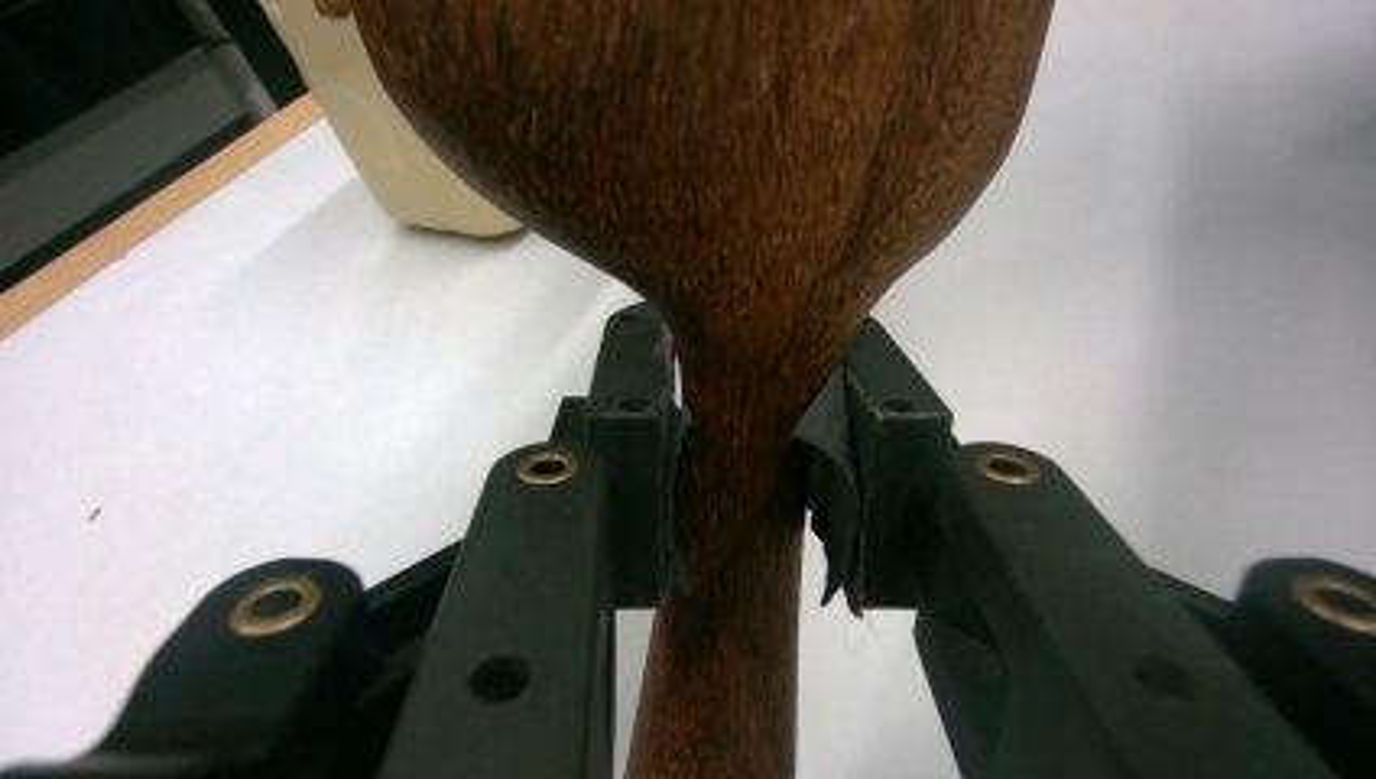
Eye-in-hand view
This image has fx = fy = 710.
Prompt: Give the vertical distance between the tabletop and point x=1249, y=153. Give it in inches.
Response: 0.0 in

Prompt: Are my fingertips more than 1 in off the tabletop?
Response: yes

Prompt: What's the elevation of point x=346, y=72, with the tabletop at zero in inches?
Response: 3.0 in

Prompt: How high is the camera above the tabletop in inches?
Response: 6.4 in

